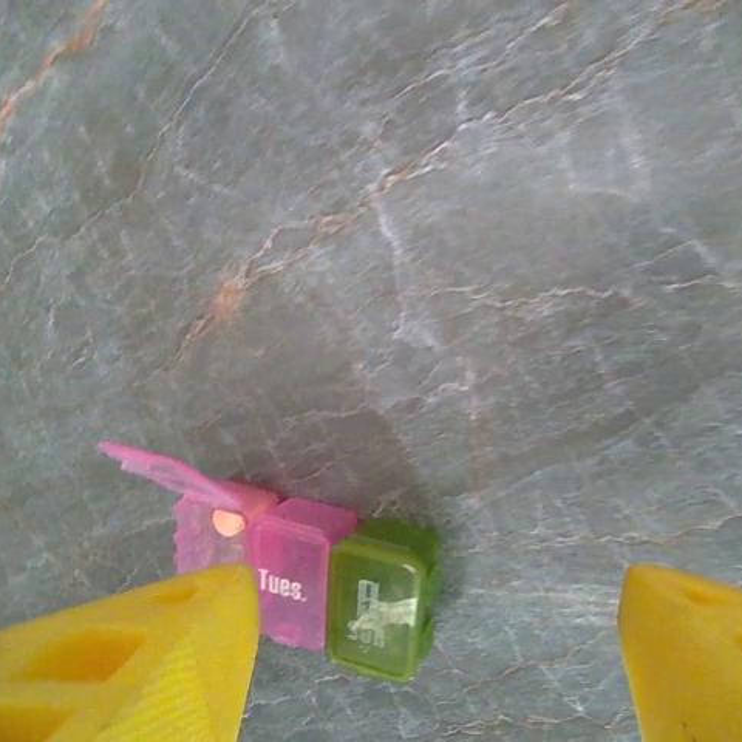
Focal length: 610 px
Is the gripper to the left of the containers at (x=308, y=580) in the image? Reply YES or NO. NO.
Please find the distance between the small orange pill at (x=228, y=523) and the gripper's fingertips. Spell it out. Five inches.
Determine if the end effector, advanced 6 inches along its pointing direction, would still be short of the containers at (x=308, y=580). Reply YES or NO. NO.
